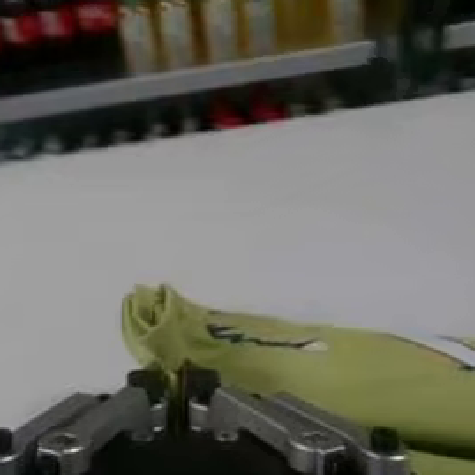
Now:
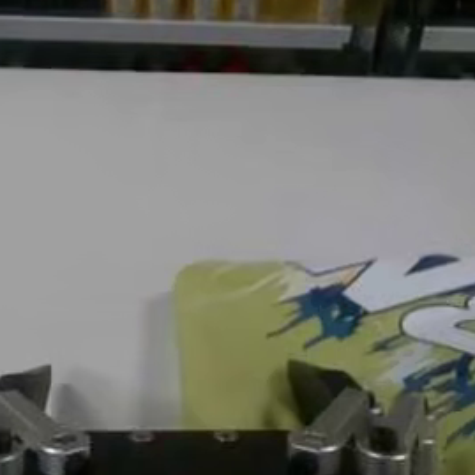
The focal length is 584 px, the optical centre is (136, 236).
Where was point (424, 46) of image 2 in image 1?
[449, 45]
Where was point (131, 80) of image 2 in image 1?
[162, 150]
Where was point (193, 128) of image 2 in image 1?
[228, 191]
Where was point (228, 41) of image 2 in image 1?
[252, 78]
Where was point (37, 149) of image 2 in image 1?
[84, 240]
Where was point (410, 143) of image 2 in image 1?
[448, 170]
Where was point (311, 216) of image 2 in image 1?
[358, 269]
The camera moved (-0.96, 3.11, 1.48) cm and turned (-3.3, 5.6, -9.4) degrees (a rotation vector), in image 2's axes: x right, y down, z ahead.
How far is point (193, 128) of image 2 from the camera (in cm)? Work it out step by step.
In image 1: (228, 191)
Lens distortion: small
With the camera's turn undone = (228, 191) rotated by (3.3, -5.6, 9.4) degrees = (180, 169)
Parallax in y = 169 - 128 = 41 px
Pixels from centre = 169 - 236 = -67 px
Depth = (focal length * move down - pixels from centre * move ahead) / parallax = (584 * 3.11 - (-67) * 1.48) / 41 = (1816.24 - (-99.16)) / 41 = 1915.4 / 41 = 46.7 cm
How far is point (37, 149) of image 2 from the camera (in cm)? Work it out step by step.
In image 1: (84, 240)
Lens distortion: small
With the camera's turn undone = (84, 240) rotated by (3.3, -5.6, 9.4) degrees = (29, 193)
Parallax in y = 193 - 149 = 44 px
Pixels from centre = 193 - 236 = -43 px
Depth = (focal length * move down - pixels from centre * move ahead) / parallax = (584 * 3.11 - (-43) * 1.48) / 44 = (1816.24 - (-63.64)) / 44 = 1879.88 / 44 = 42.7 cm
